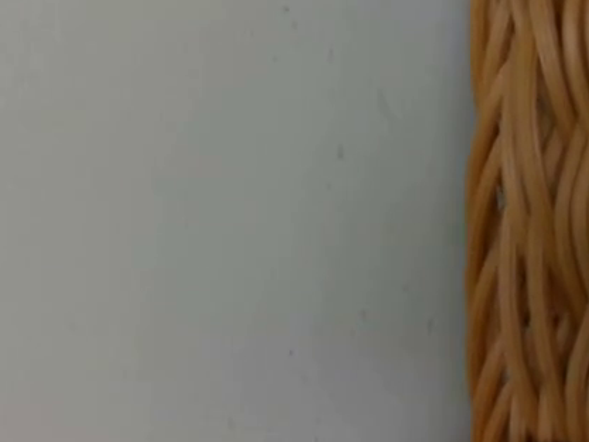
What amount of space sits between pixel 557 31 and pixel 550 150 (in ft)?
0.062

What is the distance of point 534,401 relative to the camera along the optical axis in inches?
5.67

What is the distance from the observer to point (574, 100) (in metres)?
0.139

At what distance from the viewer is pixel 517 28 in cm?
14.8

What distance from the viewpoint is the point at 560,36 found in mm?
141

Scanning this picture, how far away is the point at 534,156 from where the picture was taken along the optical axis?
14.2 cm

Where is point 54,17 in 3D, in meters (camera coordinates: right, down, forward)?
(-0.042, -0.036, 0.156)

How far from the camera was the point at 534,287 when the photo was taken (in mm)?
141

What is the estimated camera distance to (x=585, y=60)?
0.134 meters

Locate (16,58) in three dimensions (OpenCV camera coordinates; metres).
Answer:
(-0.048, -0.028, 0.153)

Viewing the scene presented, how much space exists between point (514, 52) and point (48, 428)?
106 millimetres

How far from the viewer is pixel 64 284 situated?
15.8cm

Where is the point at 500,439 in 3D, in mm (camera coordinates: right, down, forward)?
(37, 39, 153)

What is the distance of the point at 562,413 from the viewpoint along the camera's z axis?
13.7 centimetres
